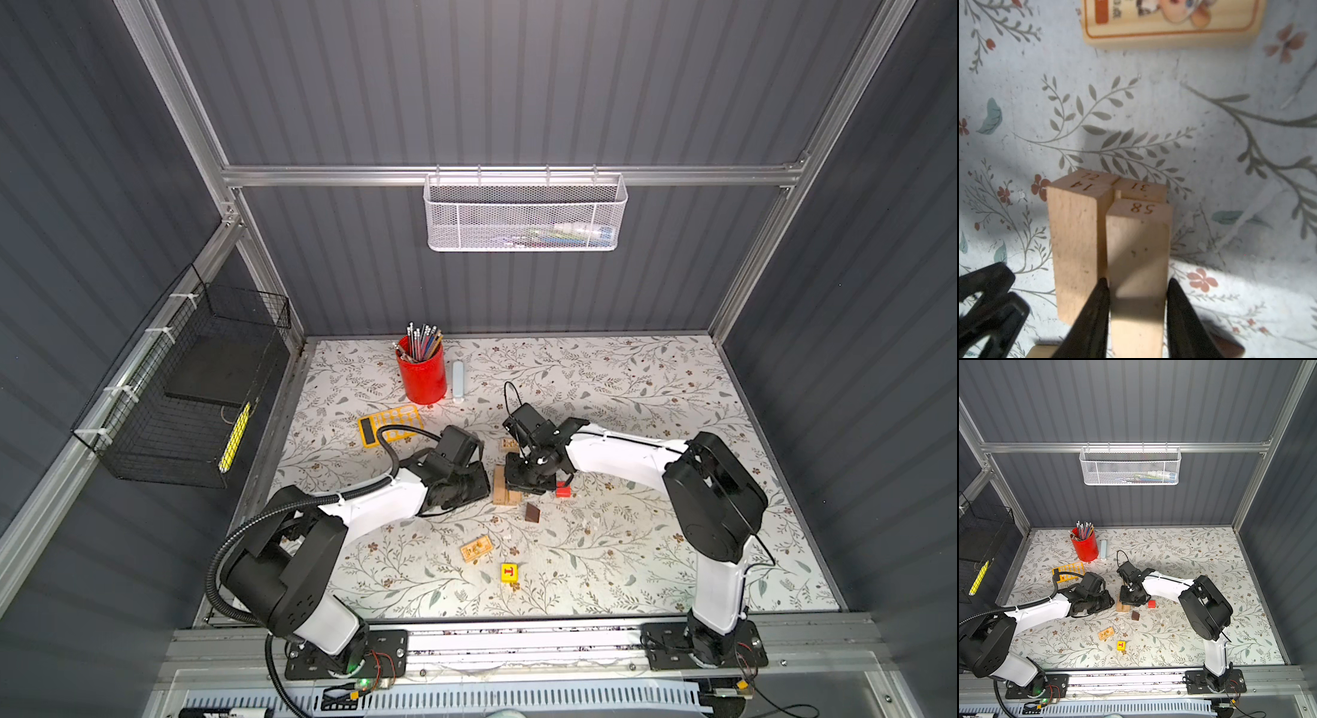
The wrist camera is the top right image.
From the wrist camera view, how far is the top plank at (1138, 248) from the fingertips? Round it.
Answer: 3 cm.
